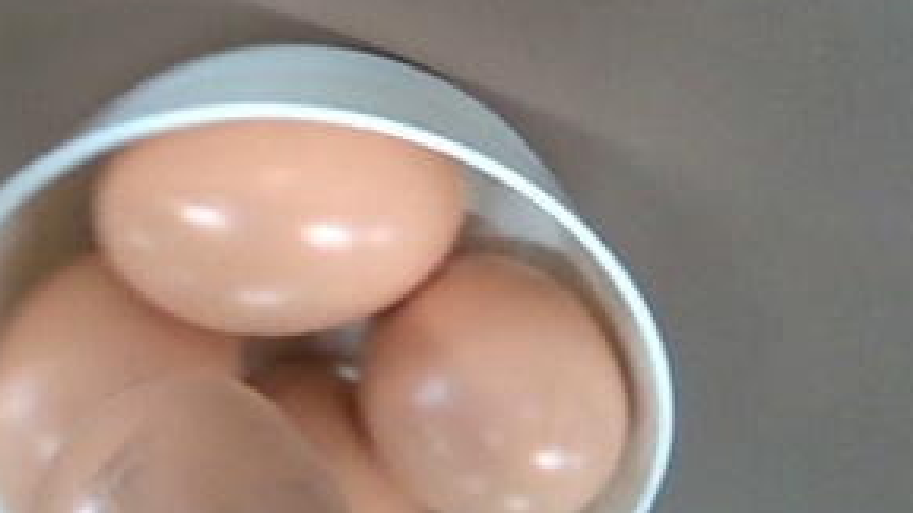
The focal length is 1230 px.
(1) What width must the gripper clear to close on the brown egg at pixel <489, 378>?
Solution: Best guess: 40 mm.
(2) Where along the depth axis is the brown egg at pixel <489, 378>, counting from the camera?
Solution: Roughly 189 mm from the viewpoint.
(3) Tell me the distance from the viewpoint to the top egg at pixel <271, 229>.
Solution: Somewhere near 183 mm.
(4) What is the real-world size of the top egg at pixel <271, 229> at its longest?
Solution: Around 56 mm, longest side.
